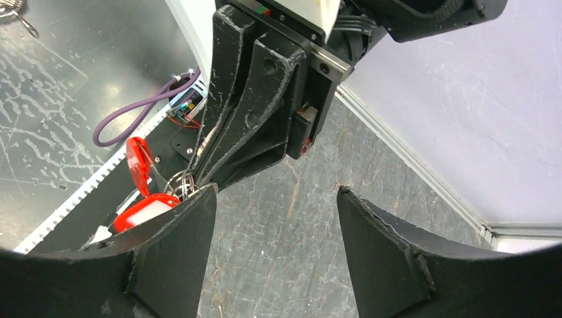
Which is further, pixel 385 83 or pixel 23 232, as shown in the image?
pixel 385 83

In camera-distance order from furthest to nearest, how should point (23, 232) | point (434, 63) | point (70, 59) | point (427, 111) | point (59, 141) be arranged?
point (427, 111) → point (434, 63) → point (70, 59) → point (59, 141) → point (23, 232)

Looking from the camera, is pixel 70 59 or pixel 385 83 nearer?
pixel 70 59

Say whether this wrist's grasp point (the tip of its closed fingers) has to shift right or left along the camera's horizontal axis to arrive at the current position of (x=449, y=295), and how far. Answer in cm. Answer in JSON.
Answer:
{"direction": "right", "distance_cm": 3.4}

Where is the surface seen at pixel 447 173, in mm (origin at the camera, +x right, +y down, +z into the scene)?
(445, 35, 758)

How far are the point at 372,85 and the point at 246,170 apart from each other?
22.08 inches

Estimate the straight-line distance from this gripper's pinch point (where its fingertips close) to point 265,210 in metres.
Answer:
0.385

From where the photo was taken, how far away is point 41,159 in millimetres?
404

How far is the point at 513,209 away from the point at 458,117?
32.4cm

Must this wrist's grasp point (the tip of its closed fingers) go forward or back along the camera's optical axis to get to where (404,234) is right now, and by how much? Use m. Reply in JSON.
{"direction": "back", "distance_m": 0.065}

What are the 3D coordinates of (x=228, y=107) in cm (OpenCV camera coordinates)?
(-2.9, -2.9, 16.2)

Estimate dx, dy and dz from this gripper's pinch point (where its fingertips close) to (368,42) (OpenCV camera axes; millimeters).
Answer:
(63, -98, 46)

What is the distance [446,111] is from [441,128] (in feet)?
0.184

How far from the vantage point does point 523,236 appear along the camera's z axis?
74.2cm

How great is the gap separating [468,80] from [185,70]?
20.78 inches

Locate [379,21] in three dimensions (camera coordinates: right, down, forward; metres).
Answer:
(0.062, -0.087, 0.178)

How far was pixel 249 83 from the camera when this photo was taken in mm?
147

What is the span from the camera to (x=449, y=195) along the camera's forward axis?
741mm

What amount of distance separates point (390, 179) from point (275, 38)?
1.958ft

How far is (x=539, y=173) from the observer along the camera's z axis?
60.4 cm

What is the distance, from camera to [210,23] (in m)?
0.359

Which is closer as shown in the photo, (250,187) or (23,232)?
(23,232)

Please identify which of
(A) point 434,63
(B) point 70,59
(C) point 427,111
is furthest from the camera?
(C) point 427,111

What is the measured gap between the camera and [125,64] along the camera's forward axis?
0.476 m

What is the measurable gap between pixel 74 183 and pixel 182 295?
1.358 ft

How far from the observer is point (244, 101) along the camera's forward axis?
0.153 meters

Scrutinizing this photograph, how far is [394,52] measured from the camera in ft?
1.900
